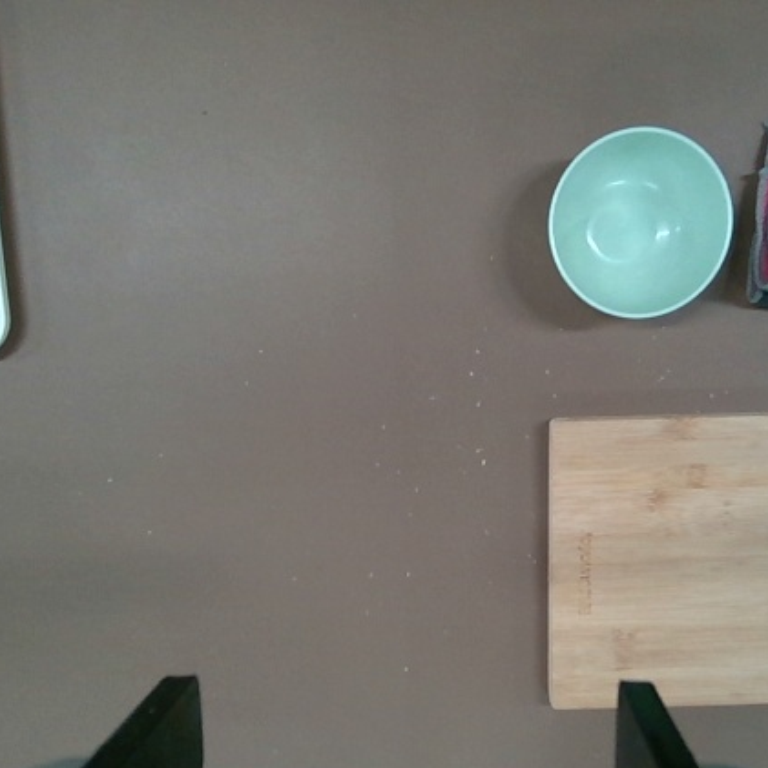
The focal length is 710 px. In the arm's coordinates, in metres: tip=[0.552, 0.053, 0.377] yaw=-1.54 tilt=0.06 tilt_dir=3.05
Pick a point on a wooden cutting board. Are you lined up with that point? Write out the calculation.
Wooden cutting board: pixel (699, 564)
Spot straight below the gripper: (446, 432)
Error right in the image ≈ 0.193 m
Error up in the image ≈ -0.103 m
Image right, in the arm's axes = (cos(yaw), sin(yaw)) = (cos(-1.54), sin(-1.54)) = (0.031, -1.000)
Image up, in the arm's axes = (-sin(yaw), cos(yaw)) = (1.000, 0.031)
Move = error right × image right + error up × image up = 0.193 × (0.031, -1.000) + (-0.103) × (1.000, 0.031) = (-0.097, -0.196) m
New position = tip + move = (0.552, 0.053) + (-0.097, -0.196) = (0.455, -0.143) m
Distance to move = √((-0.097)² + (-0.196)²) = 0.219 m
Lined up (within 0.02 m)? 0.219 ≥ 0.02, so no
